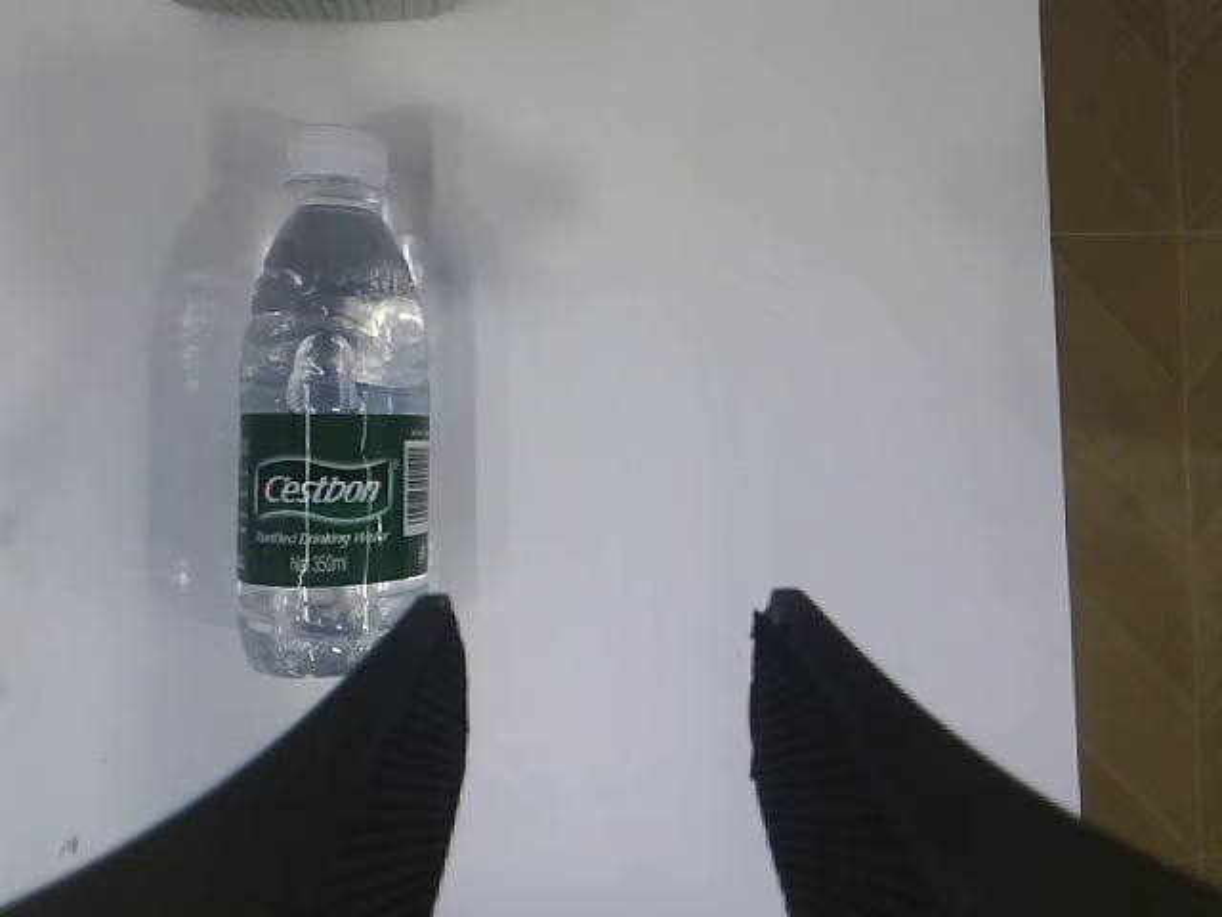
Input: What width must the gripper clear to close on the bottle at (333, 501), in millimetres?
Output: 58 millimetres.
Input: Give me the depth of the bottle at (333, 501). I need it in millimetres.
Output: 291 millimetres.
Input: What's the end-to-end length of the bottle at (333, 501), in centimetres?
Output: 17.7 centimetres.
